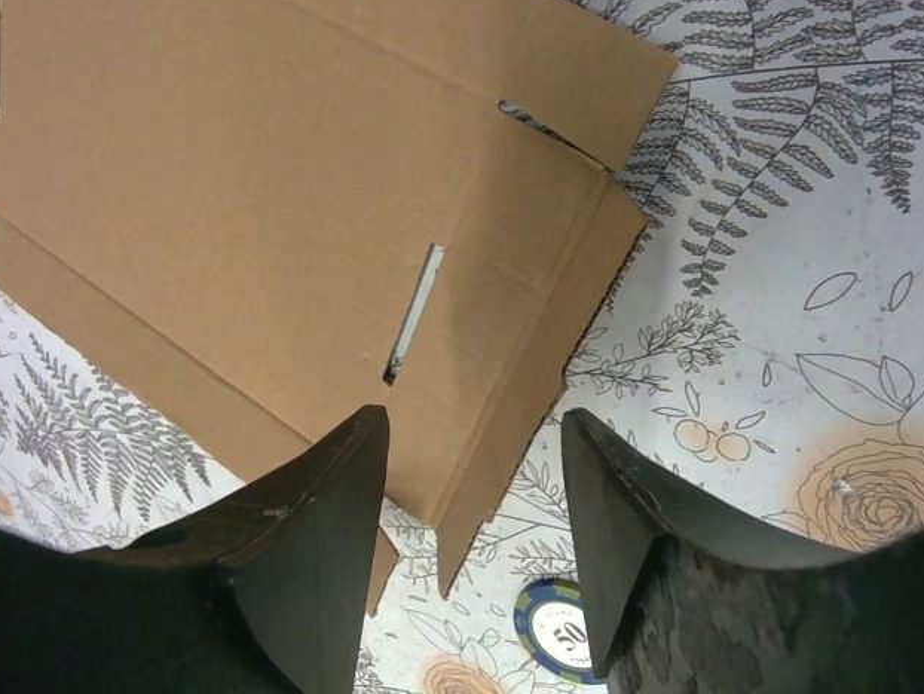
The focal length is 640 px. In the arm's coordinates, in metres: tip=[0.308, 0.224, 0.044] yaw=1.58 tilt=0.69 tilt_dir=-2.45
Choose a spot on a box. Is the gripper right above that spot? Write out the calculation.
Box: at (228, 143)
Spot straight below the gripper: (535, 368)
Offset right in the picture ≈ -0.107 m
Offset up in the picture ≈ 0.058 m
Picture right, in the arm's axes = (cos(yaw), sin(yaw)) = (cos(1.58), sin(1.58)) = (-0.009, 1.000)
Picture up, in the arm's axes = (-sin(yaw), cos(yaw)) = (-1.000, -0.009)
Move = offset right × picture right + offset up × picture up = -0.107 × (-0.009, 1.000) + 0.058 × (-1.000, -0.009) = (-0.057, -0.108) m
Target = tip + move = (0.308, 0.224) + (-0.057, -0.108) = (0.251, 0.116) m
Length of the move = √((-0.057)² + (-0.108)²) = 0.122 m
Lined up (within 0.02 m)? 0.122 ≥ 0.02, so no
